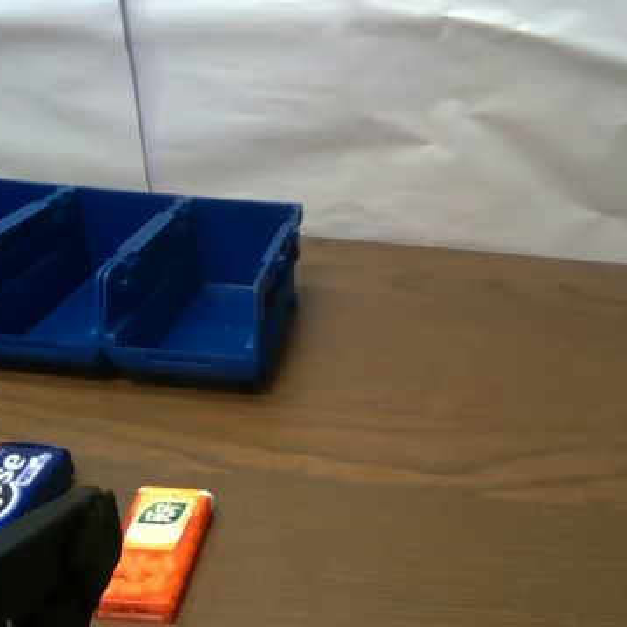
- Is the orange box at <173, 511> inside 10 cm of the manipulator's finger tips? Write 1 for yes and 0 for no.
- 0
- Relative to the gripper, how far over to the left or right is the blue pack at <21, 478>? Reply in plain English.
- Something like 18.0 cm to the left.
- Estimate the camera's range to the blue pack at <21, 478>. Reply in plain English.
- 27.3 cm from the camera.
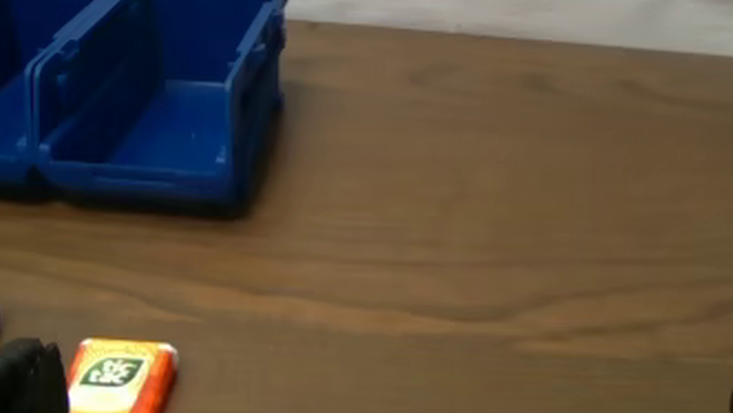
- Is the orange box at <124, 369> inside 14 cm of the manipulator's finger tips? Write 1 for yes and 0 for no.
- 0
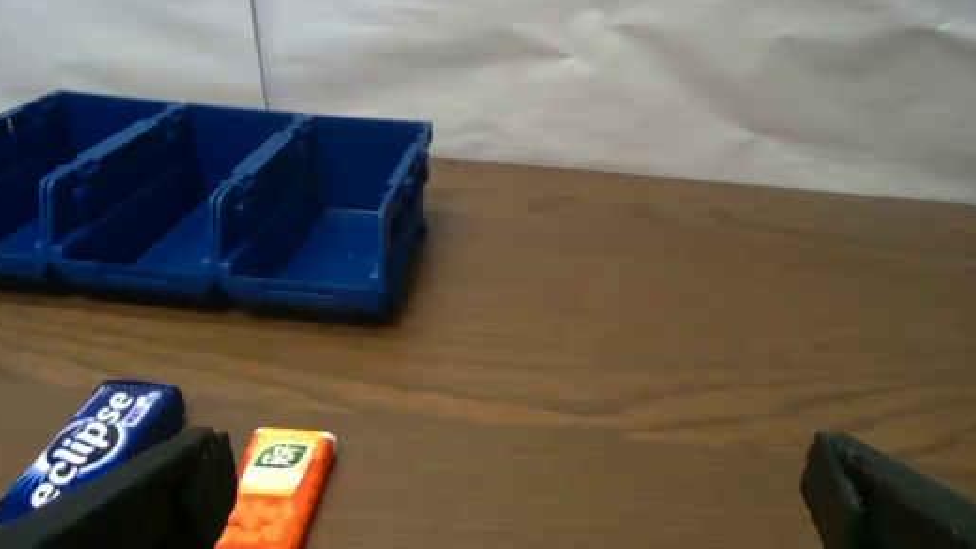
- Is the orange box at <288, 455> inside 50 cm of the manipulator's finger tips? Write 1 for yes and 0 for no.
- 1
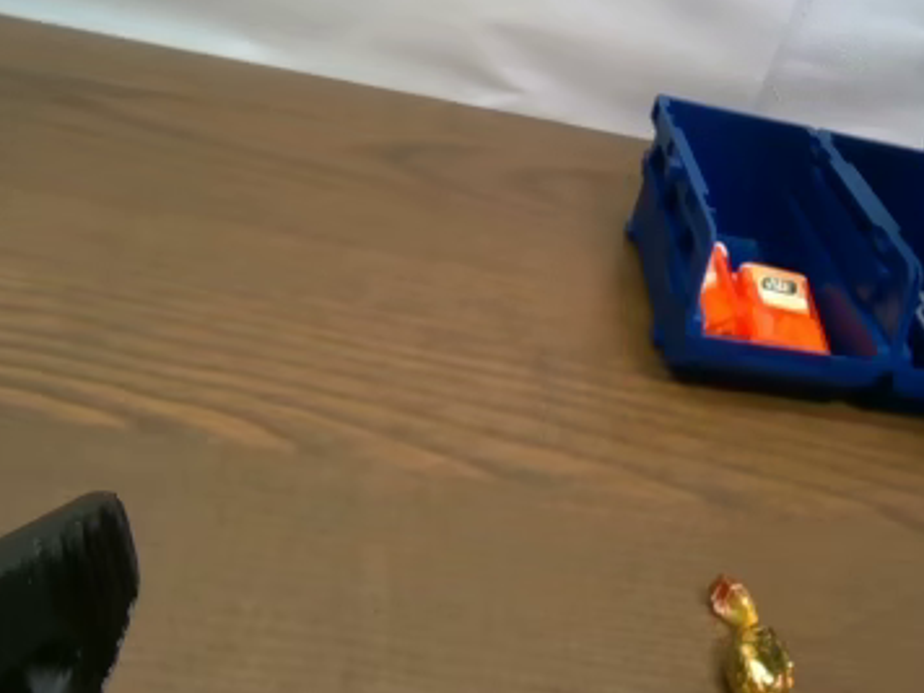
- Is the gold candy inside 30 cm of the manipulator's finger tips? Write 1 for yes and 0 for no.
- 1
